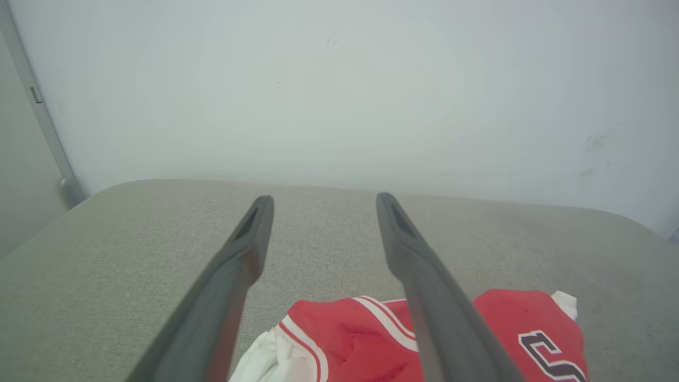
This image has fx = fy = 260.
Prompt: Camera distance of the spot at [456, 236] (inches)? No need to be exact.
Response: 15 inches or so.

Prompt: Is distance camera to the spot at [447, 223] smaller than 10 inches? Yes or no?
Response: No.

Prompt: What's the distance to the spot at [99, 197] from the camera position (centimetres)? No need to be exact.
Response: The spot at [99, 197] sits about 42 centimetres away.

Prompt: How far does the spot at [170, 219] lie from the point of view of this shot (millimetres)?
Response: 372 millimetres from the camera.

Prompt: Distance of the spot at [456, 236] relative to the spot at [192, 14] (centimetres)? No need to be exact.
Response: The distance is about 64 centimetres.

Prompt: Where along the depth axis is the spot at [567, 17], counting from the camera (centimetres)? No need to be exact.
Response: It's roughly 53 centimetres from the lens.

